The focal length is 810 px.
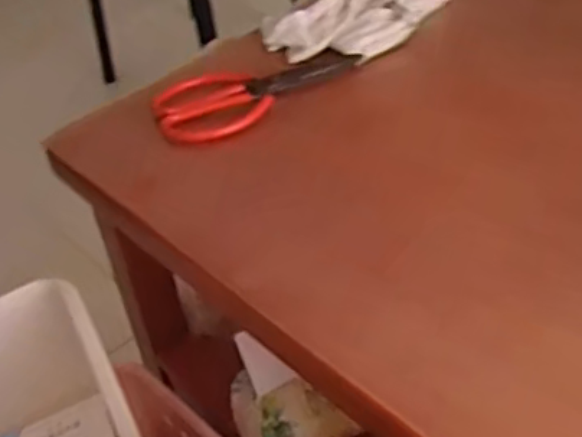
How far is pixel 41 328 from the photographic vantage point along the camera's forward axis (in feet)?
2.419

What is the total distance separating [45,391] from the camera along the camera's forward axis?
77.9 cm

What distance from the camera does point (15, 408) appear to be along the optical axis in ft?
2.515

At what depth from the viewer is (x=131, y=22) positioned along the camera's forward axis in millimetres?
1520

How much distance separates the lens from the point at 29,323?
2.381 ft

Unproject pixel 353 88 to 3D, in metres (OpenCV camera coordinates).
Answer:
(0.057, -0.120, 0.740)

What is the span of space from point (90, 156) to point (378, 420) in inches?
14.22

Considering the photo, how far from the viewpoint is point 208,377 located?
873 millimetres

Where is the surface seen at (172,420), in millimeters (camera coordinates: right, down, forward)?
(-120, 202, 841)

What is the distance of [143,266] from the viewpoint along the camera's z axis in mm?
804

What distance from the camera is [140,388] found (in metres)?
0.841

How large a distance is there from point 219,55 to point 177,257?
304 mm

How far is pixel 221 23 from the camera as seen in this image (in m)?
1.409

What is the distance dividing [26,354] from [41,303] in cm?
5.5

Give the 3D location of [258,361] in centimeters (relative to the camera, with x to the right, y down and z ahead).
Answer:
(-2.8, 12.1, 70.7)
